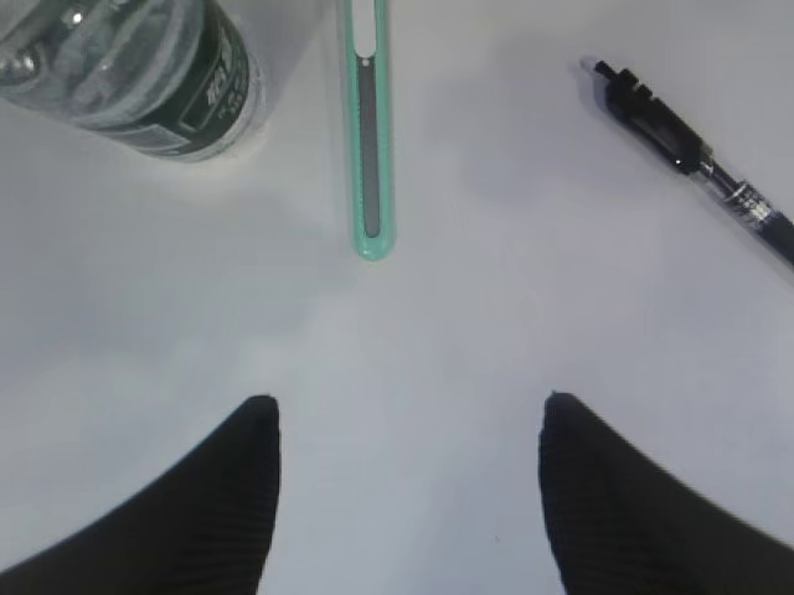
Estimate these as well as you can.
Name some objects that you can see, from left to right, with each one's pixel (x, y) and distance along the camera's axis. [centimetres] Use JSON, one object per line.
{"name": "clear plastic bottle", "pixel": [159, 78], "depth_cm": 16.1}
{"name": "teal utility knife", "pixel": [366, 21], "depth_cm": 25.2}
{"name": "black pen", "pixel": [630, 102], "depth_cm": 24.4}

